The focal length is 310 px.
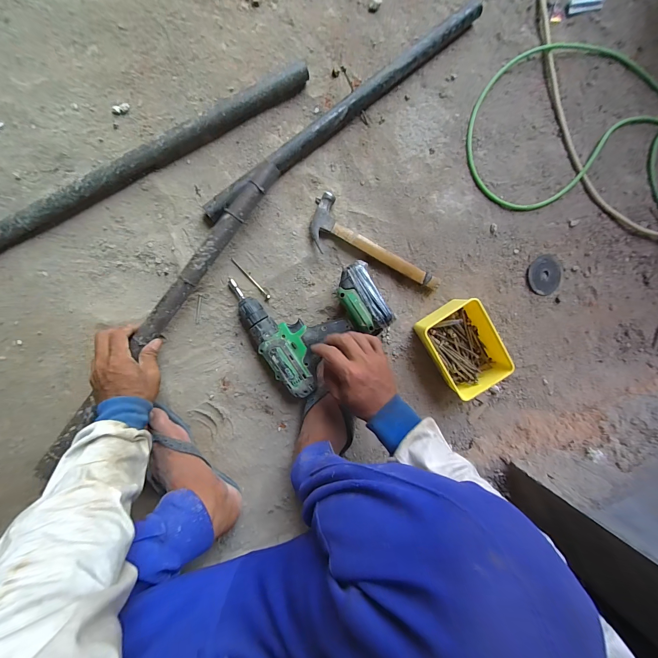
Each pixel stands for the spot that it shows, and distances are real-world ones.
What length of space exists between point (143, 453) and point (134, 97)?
55.8 centimetres

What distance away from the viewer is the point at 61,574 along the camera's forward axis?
0.857 feet

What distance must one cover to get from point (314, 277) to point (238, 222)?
0.529 feet

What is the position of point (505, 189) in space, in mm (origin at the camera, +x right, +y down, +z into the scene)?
(334, -265, 596)

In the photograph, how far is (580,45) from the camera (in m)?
0.596

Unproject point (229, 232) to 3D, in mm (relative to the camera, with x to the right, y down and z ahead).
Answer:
(-155, -150, 488)

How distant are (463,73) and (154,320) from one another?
2.260 ft

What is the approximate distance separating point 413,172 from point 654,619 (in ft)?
2.290

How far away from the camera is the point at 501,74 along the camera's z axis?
573mm

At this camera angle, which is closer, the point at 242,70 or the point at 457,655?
the point at 457,655

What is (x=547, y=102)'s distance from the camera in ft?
1.958

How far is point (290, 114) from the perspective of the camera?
1.802 ft

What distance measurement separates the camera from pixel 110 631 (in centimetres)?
24.5

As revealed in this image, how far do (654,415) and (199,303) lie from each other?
33.02 inches

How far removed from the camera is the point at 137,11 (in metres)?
0.499

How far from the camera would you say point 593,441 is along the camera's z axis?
55.5 cm

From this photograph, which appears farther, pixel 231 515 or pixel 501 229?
pixel 501 229

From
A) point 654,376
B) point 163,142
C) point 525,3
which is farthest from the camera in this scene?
point 654,376

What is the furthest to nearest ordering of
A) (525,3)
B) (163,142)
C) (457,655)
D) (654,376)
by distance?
1. (654,376)
2. (525,3)
3. (163,142)
4. (457,655)

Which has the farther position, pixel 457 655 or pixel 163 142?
pixel 163 142

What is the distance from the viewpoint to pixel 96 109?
1.666 feet

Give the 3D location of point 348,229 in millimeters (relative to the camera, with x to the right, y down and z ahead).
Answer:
(35, -177, 560)

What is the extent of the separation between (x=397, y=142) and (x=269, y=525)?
2.435 feet
